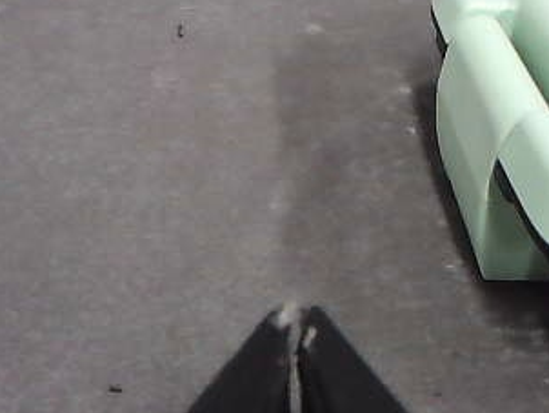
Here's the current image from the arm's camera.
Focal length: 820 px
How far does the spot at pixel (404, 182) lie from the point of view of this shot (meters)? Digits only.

0.352

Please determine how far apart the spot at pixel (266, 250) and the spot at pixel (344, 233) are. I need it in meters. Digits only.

0.033

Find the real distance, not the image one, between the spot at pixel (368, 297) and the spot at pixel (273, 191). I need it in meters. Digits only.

0.067

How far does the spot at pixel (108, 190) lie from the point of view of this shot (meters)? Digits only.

0.334

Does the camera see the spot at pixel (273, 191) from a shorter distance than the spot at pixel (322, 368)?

no

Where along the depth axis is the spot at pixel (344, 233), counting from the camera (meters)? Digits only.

0.323

